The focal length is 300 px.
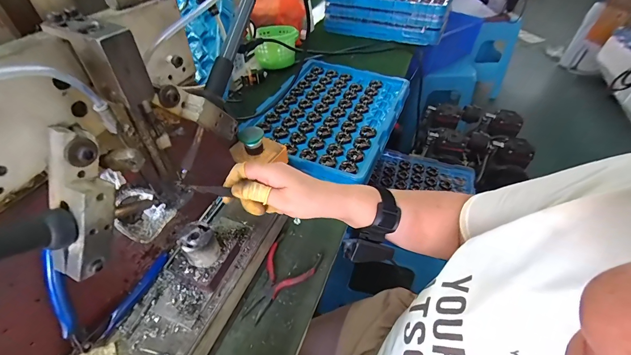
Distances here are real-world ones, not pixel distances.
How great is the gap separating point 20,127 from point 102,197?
53mm

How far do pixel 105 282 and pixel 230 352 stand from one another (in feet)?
0.500

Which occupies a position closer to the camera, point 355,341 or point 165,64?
point 165,64

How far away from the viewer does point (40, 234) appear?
164mm

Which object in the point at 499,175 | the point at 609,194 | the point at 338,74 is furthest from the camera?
the point at 499,175

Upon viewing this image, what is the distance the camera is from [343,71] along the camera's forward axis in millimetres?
760

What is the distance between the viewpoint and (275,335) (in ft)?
1.150

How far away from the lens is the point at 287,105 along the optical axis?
0.662 m

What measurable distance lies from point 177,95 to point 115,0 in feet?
0.216

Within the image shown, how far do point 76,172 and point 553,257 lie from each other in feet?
1.089

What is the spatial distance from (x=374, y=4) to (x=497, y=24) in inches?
49.62

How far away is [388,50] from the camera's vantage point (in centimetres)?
86.6

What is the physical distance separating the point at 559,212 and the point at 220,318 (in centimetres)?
33.6

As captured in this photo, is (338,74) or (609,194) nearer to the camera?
(609,194)

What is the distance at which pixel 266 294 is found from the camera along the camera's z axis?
376 mm

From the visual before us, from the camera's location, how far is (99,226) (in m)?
0.187

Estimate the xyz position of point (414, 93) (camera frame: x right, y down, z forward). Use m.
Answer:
(0.327, -0.277, 0.979)

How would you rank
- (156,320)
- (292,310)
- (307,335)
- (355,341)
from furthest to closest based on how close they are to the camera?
(307,335), (355,341), (292,310), (156,320)

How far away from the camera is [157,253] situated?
0.351m

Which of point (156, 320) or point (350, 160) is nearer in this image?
point (156, 320)

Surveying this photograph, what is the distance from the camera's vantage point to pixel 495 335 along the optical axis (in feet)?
0.765

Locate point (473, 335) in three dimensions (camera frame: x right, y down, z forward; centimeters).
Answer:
(12.9, 13.0, 24.4)

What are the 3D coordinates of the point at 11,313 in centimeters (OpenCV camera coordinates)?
(-24.4, 11.0, 23.9)
